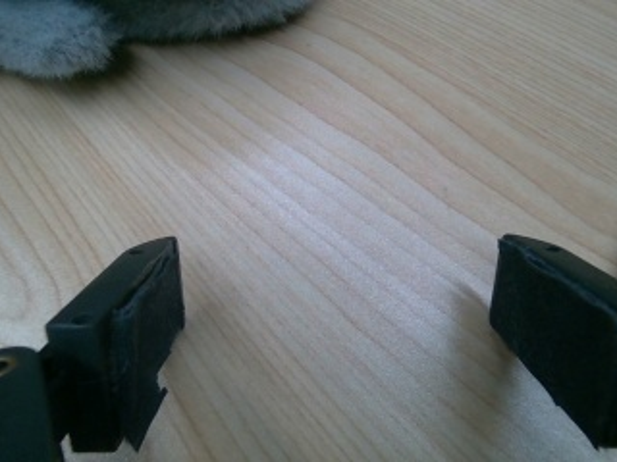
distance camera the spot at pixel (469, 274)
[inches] 4.3 in.
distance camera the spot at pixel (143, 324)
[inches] 2.7 in.
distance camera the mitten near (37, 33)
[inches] 5.1 in.
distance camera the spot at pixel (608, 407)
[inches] 2.5 in.
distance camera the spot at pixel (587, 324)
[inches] 2.6 in.
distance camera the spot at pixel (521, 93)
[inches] 5.7 in.
